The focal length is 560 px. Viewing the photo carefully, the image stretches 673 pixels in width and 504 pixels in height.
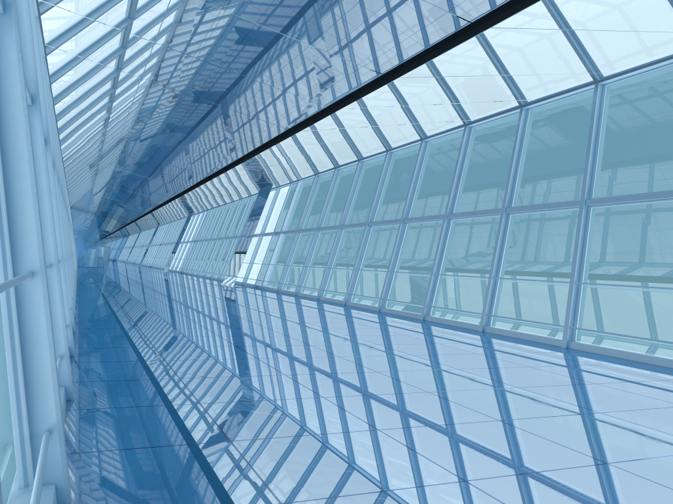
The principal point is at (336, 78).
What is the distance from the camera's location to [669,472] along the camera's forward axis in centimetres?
317

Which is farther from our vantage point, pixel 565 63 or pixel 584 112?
pixel 584 112

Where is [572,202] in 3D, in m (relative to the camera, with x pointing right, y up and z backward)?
(4.09, -2.14, -9.63)

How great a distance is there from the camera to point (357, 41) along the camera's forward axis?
22.7 feet

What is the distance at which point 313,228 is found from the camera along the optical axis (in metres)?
20.3

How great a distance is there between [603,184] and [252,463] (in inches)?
2113

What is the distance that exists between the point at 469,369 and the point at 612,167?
5100 cm

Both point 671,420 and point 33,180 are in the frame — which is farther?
point 671,420

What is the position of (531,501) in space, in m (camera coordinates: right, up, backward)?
(0.94, -2.04, -2.68)

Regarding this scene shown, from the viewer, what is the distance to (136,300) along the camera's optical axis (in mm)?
13452

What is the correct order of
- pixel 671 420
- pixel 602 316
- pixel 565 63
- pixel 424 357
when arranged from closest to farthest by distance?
pixel 671 420
pixel 424 357
pixel 565 63
pixel 602 316

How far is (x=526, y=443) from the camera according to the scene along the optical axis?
3576 millimetres

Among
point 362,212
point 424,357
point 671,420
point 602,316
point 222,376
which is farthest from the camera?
point 602,316

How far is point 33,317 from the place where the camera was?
99.3 inches

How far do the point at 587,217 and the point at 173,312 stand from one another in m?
7.95

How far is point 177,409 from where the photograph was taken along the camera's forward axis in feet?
13.2

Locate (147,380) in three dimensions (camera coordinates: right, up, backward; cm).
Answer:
(-166, -265, -488)

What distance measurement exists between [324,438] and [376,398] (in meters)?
1.26

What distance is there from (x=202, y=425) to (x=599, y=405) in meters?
3.33

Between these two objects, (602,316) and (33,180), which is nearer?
(33,180)

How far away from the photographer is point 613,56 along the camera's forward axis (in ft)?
27.2

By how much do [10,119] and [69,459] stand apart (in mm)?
1838

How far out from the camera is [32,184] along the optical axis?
2638 millimetres
